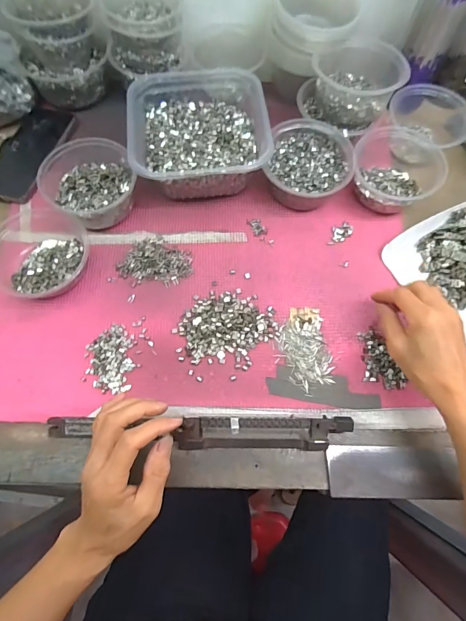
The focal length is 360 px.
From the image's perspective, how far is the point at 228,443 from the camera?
14.57 inches

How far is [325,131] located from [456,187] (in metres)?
0.223

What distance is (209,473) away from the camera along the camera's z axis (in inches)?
14.78

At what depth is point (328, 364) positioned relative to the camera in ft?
1.332

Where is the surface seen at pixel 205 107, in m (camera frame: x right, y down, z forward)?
(-0.038, -0.279, 0.496)

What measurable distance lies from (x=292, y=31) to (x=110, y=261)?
1.238 ft

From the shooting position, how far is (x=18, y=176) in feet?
1.778

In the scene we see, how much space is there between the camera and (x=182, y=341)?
41.3 cm

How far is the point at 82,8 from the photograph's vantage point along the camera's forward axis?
46.4cm

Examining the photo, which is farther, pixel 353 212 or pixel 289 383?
pixel 353 212

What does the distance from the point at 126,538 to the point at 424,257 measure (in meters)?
0.445

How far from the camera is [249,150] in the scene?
0.464m

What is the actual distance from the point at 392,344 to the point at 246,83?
384mm

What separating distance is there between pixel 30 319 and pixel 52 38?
376 millimetres

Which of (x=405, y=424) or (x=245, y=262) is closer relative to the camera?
(x=405, y=424)

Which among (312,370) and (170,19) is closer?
(312,370)

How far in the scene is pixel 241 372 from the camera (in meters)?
0.401

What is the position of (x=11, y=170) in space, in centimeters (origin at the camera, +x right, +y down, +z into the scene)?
(-32.8, -20.8, 53.4)

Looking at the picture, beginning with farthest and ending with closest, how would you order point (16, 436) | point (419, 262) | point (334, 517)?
1. point (334, 517)
2. point (419, 262)
3. point (16, 436)

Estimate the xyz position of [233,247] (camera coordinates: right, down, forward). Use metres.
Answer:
(0.000, -0.080, 0.461)

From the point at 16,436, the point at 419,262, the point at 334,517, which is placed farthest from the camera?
the point at 334,517

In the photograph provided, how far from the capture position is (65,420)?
14.76 inches

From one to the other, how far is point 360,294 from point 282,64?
34.9cm
